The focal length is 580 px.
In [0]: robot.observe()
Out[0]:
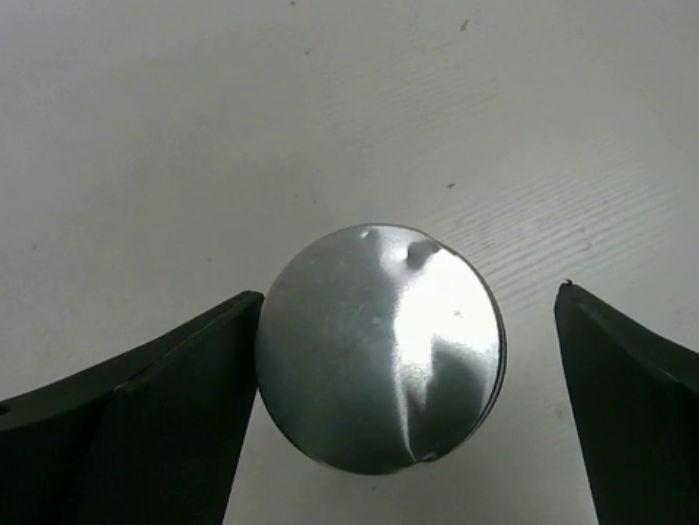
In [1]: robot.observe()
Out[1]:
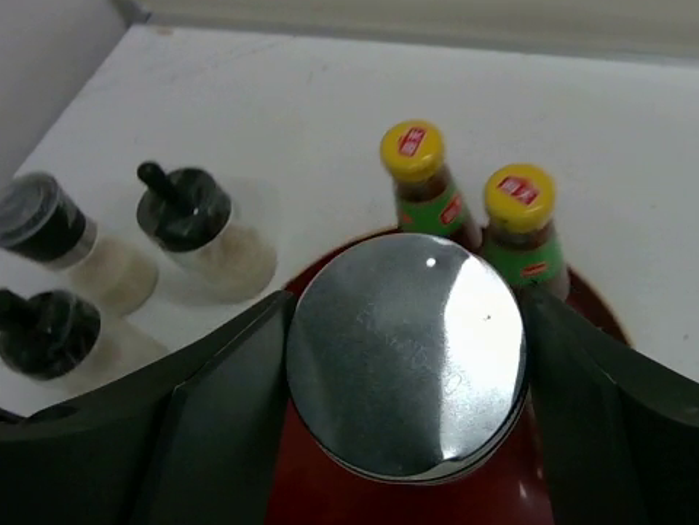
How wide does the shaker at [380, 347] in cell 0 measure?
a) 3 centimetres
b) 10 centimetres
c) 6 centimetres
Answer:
c
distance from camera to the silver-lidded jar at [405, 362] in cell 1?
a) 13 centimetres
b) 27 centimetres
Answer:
a
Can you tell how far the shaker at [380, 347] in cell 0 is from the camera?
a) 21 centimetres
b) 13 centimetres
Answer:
b
